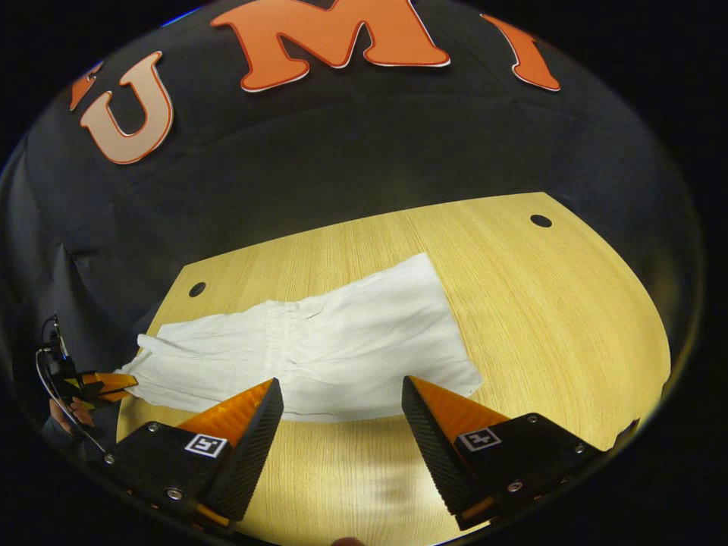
Query: What is the distance between the camera and point (305, 334), in cm? Digits only.
Result: 31.8
Query: What's the range from the camera to point (430, 117), in cm? Digits only.
Result: 36.1
Query: Work out how far point (524, 316) is from point (211, 171). (Unit: cm) Digits only.
Result: 65.2
Query: Please identify which of point (222, 430) and point (211, 171) is nearest the camera.
Result: point (222, 430)
Query: How much is the distance from point (430, 117) to point (255, 236), in cm? Digits only.
Result: 53.1
